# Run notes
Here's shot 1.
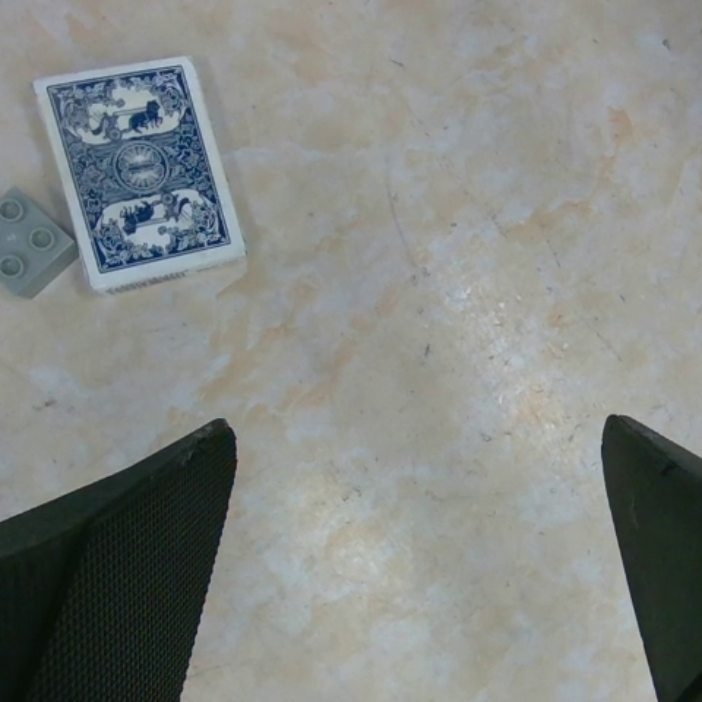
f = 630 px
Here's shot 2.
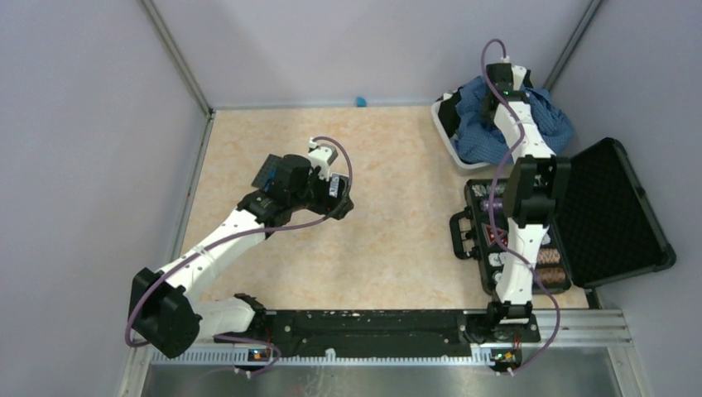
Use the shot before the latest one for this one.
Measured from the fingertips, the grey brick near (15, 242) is 0.202 m away.
